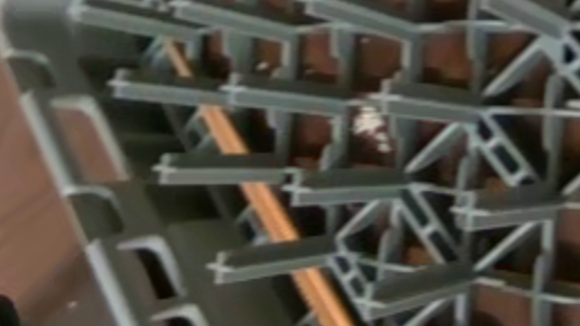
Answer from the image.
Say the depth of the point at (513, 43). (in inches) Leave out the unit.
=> 12.4
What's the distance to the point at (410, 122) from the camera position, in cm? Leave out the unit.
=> 34.2
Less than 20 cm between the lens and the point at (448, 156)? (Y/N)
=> N
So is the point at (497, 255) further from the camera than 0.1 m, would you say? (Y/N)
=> Y
